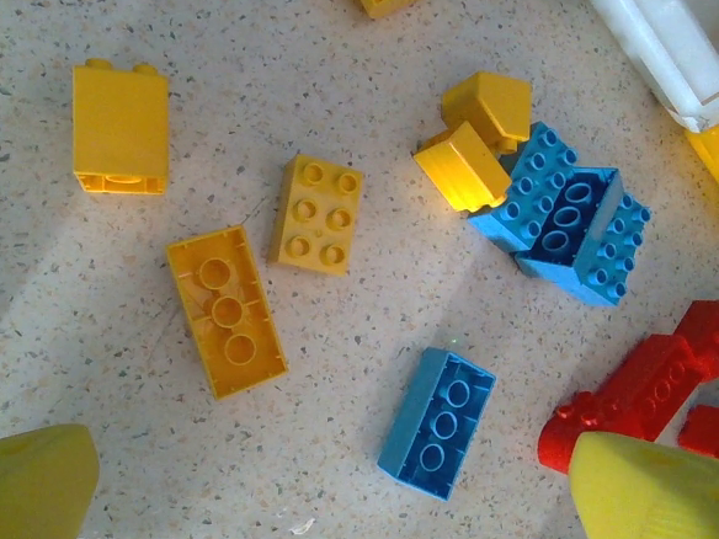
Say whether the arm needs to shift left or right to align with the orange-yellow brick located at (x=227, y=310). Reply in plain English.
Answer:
In the photo, the orange-yellow brick located at (x=227, y=310) is found to the left of the gripper.
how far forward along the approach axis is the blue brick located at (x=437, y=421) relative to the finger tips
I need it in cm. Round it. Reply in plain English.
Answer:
The gripper's remaining advance to be level with the blue brick located at (x=437, y=421) is 11 centimetres.
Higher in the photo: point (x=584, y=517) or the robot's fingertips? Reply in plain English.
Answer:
The robot's fingertips are higher in the photo.
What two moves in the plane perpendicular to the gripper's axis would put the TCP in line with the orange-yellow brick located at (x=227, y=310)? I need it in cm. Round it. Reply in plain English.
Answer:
To line the gripper up with the orange-yellow brick located at (x=227, y=310) in its own frame, it should move 4 centimetres to the left and 3 centimetres down.
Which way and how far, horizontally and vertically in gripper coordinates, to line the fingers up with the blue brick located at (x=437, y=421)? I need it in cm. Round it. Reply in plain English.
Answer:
To center the blue brick located at (x=437, y=421) on the tool axis, the gripper moves 5 centimetres to the right and 9 centimetres down.
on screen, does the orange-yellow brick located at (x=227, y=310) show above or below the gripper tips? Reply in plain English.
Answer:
In the picture, the orange-yellow brick located at (x=227, y=310) is above the gripper tips.
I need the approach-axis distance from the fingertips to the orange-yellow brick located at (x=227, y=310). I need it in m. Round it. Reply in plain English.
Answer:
Measured along the approach axis, the fingertips are short of the orange-yellow brick located at (x=227, y=310) by 0.10 metres.
